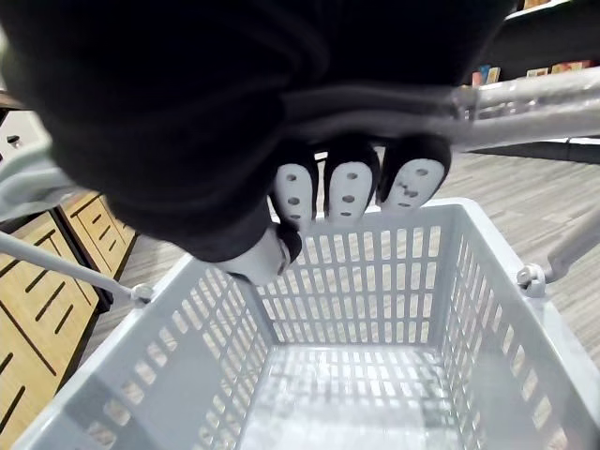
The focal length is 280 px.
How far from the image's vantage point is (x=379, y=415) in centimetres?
29.4

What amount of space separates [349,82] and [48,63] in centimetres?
5.5

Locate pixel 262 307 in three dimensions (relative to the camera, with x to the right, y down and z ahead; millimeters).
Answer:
(-38, 92, 362)

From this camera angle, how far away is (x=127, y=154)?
5.0cm

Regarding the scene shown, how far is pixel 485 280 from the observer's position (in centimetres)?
18.0

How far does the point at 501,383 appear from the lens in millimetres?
153

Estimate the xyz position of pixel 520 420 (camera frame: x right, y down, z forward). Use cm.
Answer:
(10.7, 8.7, 13.1)

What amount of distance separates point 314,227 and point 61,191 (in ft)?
0.771

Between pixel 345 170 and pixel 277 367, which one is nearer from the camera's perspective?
pixel 345 170

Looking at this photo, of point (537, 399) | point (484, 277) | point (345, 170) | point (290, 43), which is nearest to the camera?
point (290, 43)

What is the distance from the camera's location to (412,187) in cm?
8.2

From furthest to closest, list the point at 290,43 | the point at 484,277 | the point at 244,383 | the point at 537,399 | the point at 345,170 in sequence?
the point at 244,383 → the point at 484,277 → the point at 537,399 → the point at 345,170 → the point at 290,43

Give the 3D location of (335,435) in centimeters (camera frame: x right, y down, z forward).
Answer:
(4.3, 20.3, 28.9)

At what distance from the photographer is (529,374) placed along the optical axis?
122mm

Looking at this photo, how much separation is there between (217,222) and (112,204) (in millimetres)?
22

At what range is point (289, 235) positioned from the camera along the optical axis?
0.342 feet

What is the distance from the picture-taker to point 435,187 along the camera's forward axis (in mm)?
81

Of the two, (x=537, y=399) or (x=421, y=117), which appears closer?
(x=421, y=117)

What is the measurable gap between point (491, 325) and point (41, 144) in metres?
0.218

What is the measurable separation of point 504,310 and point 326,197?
0.415 ft

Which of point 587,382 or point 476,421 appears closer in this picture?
point 587,382

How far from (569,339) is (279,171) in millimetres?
126

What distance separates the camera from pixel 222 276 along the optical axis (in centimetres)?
31.1
